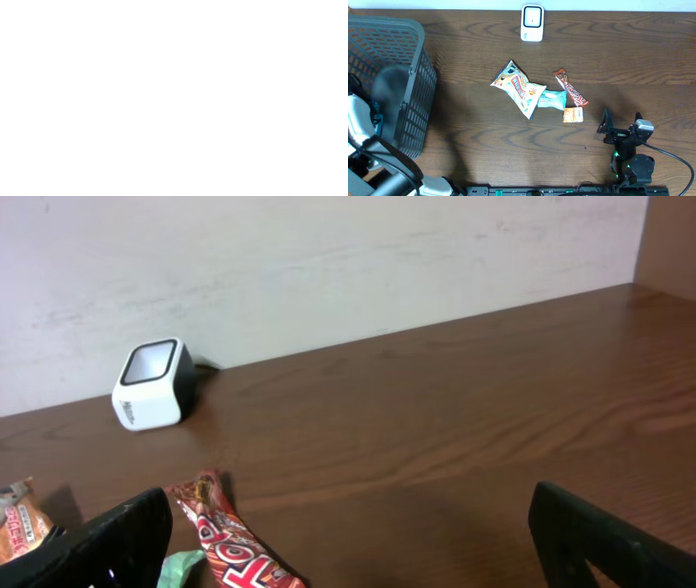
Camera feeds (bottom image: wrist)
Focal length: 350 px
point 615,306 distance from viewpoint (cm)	52.9
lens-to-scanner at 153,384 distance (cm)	46.0
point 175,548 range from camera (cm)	30.5
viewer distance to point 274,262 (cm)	53.2
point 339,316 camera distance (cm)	58.1
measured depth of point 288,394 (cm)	49.6
